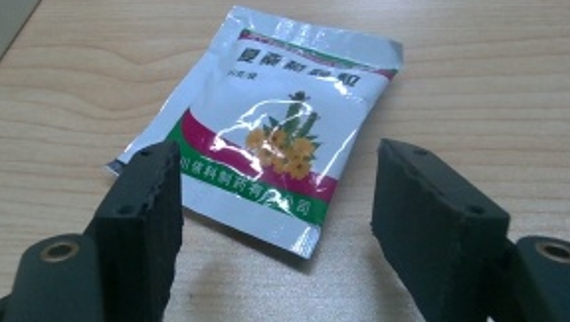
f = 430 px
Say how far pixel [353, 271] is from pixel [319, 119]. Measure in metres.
Roughly 0.045m in a straight line.
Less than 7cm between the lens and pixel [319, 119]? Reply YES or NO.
NO
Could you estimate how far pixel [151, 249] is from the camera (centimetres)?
Depth: 7.0cm.
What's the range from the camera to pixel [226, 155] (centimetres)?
About 13.2cm from the camera.
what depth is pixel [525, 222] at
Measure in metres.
It's about 0.125m away.
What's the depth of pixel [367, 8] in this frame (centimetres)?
Looks like 17.9cm.
